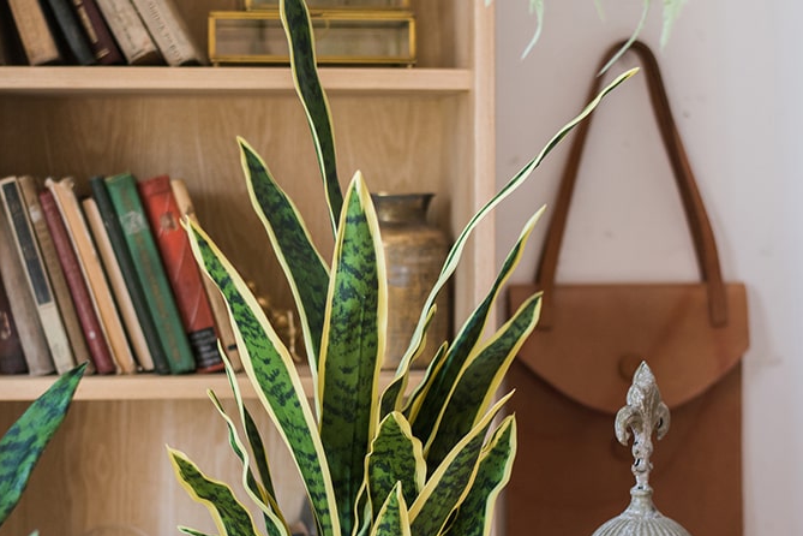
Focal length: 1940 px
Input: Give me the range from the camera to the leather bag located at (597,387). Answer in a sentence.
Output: The distance from the camera to the leather bag located at (597,387) comes out to 2.5 m.
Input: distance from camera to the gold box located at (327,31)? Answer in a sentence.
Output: From where the picture was taken, the gold box located at (327,31) is about 2.4 m away.
